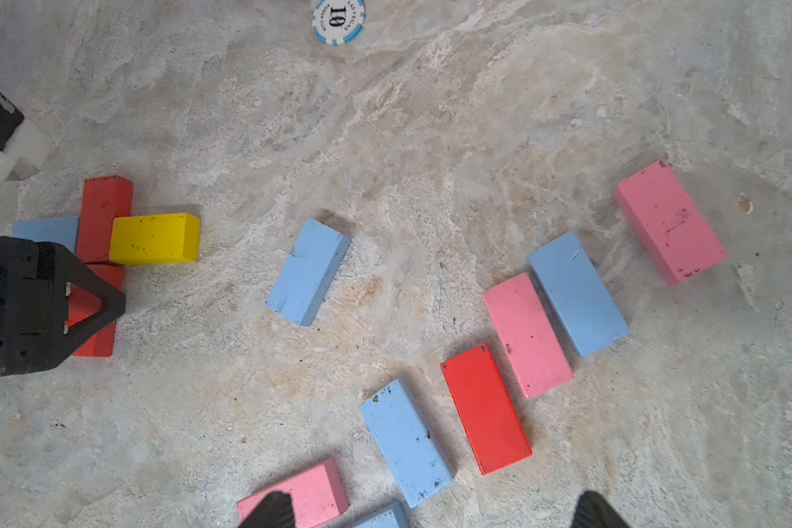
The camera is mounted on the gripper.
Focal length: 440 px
the yellow block at (150,239) max extent = 7 cm.
the red block at (479,393)_width = 3 cm.
required jaw opening for the yellow block at (150,239) = 3 cm.
closest to lens, the red block at (479,393) or the yellow block at (150,239) = The red block.
